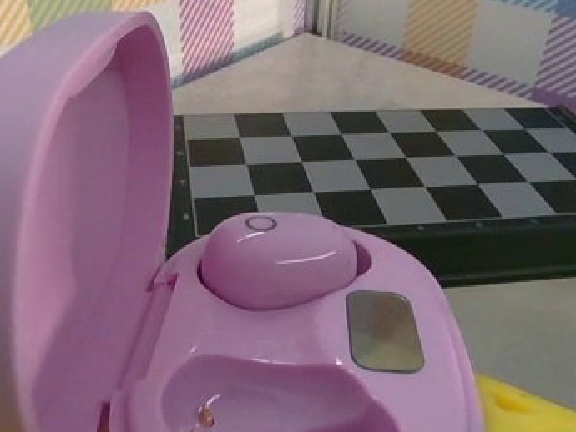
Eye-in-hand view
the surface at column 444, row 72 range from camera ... 32.4 inches
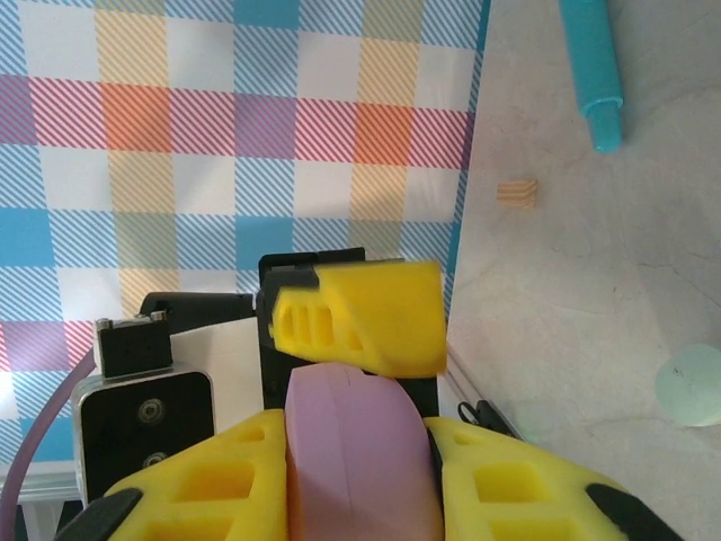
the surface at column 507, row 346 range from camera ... 20.9 inches
